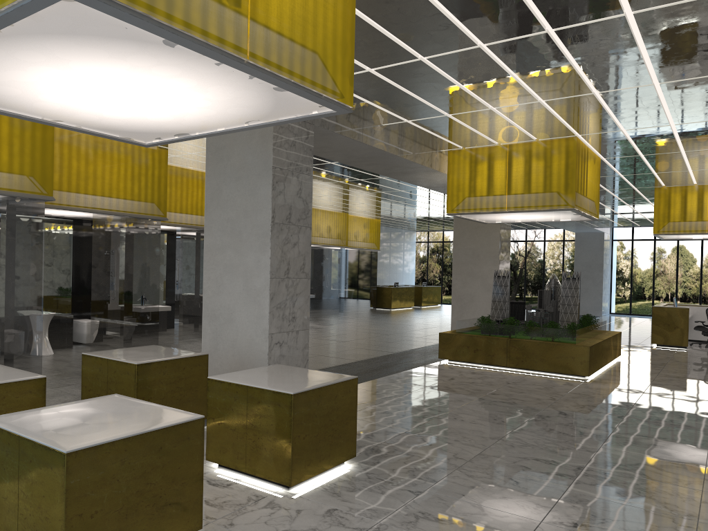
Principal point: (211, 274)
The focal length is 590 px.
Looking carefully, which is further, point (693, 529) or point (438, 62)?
point (438, 62)

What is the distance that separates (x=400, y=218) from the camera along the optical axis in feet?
121

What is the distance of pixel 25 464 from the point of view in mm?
4705

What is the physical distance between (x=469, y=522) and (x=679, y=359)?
1726 centimetres

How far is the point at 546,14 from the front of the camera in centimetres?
760

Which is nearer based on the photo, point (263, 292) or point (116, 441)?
point (116, 441)

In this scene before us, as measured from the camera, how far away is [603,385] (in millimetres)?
13756

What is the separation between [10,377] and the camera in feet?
23.3

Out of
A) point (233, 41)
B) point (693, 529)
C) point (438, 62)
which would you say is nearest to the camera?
point (233, 41)

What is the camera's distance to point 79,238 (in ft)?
60.8

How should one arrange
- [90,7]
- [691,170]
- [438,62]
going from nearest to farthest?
[90,7]
[438,62]
[691,170]

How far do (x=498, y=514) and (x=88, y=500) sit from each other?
14.4 feet

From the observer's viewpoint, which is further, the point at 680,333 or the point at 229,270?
the point at 680,333

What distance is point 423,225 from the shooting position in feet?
138

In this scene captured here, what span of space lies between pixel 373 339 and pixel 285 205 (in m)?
12.6

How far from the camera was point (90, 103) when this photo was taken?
19.4ft

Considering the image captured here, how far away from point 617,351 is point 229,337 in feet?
45.2

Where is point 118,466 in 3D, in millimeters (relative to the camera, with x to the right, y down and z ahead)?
(-742, 1534, 4718)

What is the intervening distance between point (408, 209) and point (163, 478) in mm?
29196

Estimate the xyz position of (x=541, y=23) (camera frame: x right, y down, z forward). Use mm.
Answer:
(4443, -3370, 7912)

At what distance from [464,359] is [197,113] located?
1298cm

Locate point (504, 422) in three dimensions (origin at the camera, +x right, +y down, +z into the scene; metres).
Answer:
(5.03, 2.53, 10.12)

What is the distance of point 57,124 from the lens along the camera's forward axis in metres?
6.78
